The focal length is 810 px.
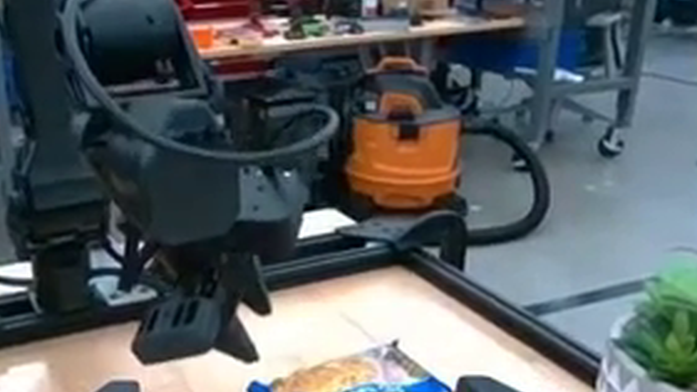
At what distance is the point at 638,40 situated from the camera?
4018mm

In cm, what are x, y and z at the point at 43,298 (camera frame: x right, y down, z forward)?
(-28.3, 9.5, 70.8)

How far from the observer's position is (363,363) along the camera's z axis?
628 millimetres

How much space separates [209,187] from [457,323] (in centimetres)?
39.6

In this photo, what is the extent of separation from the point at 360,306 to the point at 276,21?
286.0cm

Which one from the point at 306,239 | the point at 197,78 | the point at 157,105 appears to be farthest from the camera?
the point at 306,239

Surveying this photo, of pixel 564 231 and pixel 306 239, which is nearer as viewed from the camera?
pixel 306 239

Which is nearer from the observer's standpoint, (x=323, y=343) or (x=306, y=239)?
(x=323, y=343)

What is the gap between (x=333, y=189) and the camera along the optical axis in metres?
3.405

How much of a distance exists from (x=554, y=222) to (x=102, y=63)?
9.688ft

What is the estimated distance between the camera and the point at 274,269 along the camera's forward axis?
82.2 centimetres

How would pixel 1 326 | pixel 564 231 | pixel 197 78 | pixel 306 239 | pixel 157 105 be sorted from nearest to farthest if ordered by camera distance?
pixel 157 105
pixel 197 78
pixel 1 326
pixel 306 239
pixel 564 231

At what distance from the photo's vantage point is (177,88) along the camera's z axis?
48.9 centimetres

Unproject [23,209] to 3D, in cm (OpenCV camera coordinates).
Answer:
(-27.6, 1.1, 65.1)

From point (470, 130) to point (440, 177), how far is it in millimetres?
516

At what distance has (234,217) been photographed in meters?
0.450

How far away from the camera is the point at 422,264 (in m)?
0.866

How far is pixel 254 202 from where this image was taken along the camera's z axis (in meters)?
0.507

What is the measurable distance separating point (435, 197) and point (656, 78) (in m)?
2.941

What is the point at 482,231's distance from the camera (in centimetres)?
307.1

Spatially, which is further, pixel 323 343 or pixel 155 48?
pixel 323 343

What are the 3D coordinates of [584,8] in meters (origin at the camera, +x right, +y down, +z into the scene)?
(1.019, -0.820, 3.880)

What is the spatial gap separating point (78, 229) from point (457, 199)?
272.1 centimetres
